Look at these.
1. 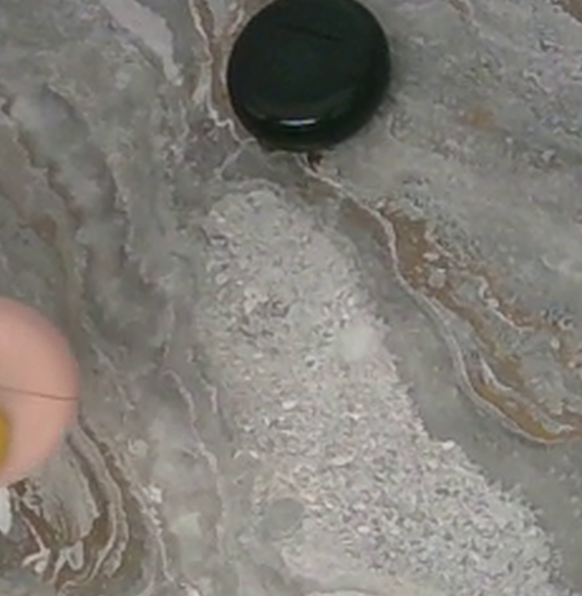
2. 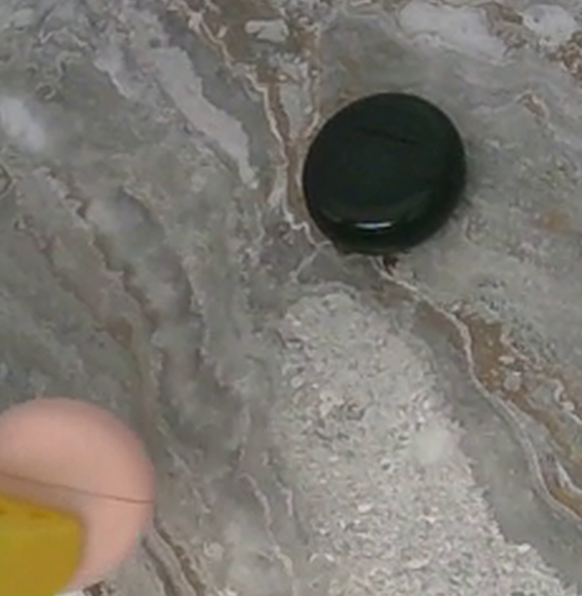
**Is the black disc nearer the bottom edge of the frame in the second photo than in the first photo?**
yes

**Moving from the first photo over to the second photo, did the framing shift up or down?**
up

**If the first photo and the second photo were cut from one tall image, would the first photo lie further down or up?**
down

